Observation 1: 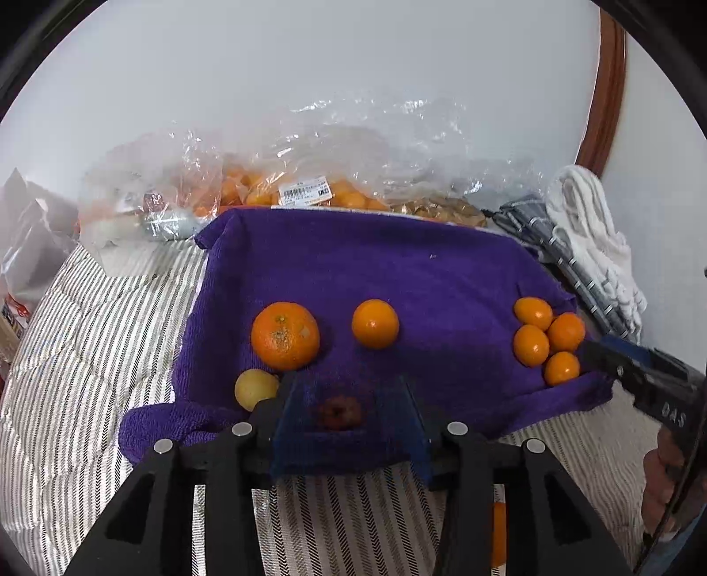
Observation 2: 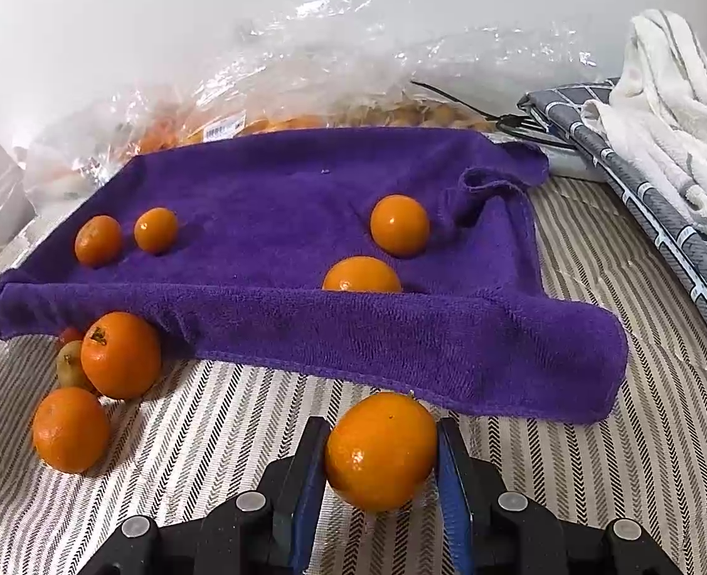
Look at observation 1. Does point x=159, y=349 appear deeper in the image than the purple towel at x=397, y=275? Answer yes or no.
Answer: no
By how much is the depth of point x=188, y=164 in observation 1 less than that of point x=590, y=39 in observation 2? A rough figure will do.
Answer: 0.04 m
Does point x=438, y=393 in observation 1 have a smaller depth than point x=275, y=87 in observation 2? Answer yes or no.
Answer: yes
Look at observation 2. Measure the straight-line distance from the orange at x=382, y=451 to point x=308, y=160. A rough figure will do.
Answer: around 0.27 m
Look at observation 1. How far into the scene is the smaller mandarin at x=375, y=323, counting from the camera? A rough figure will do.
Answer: around 0.17 m
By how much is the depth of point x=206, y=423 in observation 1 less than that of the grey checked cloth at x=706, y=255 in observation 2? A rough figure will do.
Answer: 0.05 m
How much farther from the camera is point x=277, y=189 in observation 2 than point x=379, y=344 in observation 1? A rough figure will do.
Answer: 0.12 m
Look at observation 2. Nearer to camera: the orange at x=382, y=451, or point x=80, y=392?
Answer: the orange at x=382, y=451
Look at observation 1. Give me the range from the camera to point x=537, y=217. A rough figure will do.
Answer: around 0.33 m
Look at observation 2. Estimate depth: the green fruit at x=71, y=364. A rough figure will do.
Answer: around 0.15 m
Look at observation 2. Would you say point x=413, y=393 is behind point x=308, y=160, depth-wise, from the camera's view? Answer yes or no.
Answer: no
